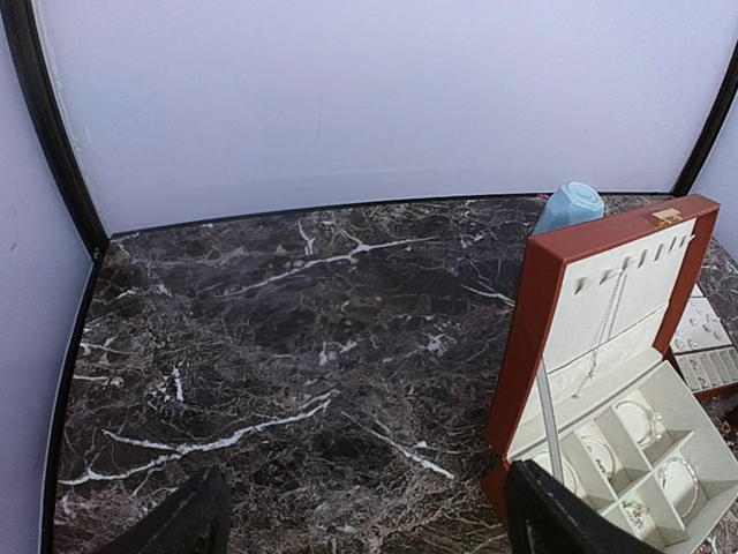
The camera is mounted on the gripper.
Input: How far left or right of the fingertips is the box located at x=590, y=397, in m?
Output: Something like 0.20 m right.
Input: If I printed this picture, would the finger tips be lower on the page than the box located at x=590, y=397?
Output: Yes.
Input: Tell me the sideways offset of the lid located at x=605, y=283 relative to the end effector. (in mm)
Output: Around 164 mm right.
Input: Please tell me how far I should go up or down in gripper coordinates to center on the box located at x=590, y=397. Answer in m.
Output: It's 0.13 m down in the gripper's frame.
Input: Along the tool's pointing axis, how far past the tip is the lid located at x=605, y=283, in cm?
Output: About 15 cm along the axis.
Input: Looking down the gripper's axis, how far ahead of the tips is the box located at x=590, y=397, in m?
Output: It's 0.17 m.
